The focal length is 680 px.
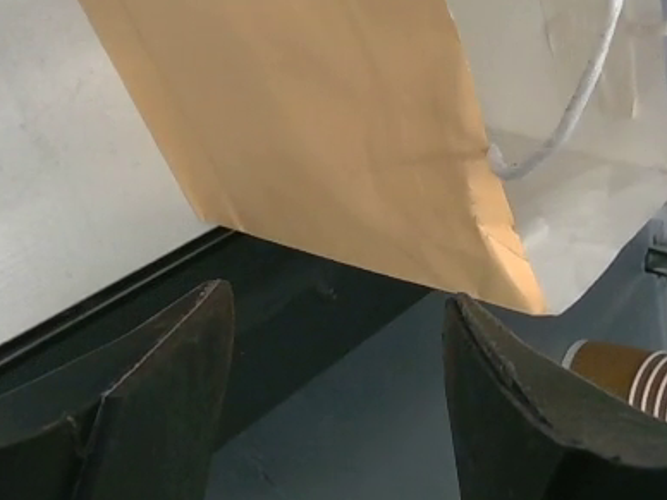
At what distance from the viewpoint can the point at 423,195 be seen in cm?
24.2

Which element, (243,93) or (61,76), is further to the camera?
(61,76)

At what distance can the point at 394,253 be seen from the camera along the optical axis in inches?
11.25

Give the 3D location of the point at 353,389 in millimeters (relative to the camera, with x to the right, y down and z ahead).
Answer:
(17, 114, 564)

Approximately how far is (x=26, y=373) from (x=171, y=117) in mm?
174

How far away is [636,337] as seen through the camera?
82.6cm

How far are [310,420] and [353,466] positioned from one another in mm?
70

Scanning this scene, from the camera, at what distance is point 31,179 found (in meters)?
0.386

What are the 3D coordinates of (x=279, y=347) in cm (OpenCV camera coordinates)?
(-4.0, 7.3, 51.0)

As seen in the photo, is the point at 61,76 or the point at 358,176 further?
the point at 61,76

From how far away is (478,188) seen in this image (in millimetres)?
219

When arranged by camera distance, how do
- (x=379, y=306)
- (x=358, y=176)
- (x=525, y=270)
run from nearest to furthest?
(x=525, y=270), (x=358, y=176), (x=379, y=306)

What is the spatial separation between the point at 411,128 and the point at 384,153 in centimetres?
2.3

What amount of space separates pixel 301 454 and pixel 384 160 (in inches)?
14.06

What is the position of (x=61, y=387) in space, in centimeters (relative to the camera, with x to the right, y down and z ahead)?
(-3.5, 1.8, 8.9)

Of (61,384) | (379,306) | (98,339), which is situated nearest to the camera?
(61,384)

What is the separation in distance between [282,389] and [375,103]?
332mm

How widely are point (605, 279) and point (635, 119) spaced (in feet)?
1.691

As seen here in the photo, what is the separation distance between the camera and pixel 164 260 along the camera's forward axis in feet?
1.455

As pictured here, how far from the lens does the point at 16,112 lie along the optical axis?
1.228 feet

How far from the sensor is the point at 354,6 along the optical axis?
0.209 meters

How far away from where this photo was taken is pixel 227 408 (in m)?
0.494

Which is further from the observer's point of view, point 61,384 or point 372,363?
point 372,363
